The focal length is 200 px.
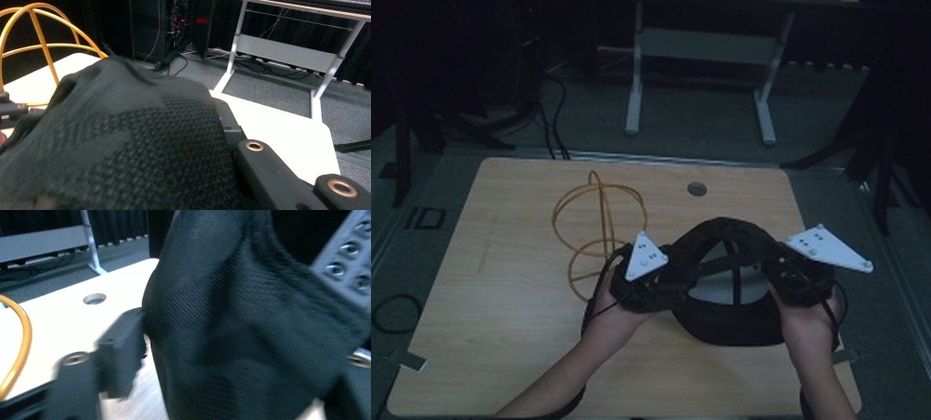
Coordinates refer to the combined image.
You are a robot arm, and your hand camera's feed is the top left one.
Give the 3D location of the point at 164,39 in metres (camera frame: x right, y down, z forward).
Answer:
(-0.174, -0.536, 1.653)

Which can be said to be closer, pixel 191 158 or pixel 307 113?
pixel 191 158

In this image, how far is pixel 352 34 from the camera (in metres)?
1.294

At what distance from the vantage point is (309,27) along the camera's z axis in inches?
67.82

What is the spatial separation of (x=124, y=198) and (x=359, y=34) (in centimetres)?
226.5

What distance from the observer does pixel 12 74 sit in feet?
3.708

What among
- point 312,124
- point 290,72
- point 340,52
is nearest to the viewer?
point 312,124

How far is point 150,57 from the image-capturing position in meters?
1.797

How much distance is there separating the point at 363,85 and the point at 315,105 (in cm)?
77.8

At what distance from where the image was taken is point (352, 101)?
1689 millimetres

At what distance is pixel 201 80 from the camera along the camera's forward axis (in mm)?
1776

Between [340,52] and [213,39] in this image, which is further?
[213,39]

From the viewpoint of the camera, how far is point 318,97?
5.242ft

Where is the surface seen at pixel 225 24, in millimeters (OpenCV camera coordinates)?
(411, -826, 2072)

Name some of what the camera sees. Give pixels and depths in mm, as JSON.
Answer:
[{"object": "fabric", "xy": [129, 148], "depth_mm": 55}]

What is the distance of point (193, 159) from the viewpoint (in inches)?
2.43

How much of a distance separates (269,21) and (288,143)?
166.5 cm
